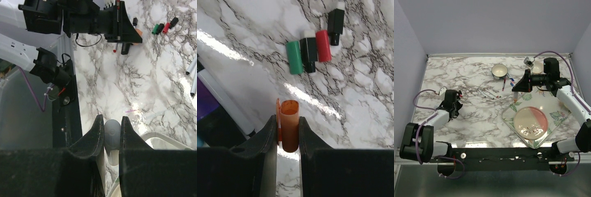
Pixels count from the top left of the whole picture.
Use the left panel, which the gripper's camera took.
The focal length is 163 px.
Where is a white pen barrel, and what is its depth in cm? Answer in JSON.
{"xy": [111, 143], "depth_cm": 11.5}
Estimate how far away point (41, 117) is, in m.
0.609
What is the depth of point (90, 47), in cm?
62.6
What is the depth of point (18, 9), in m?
0.324
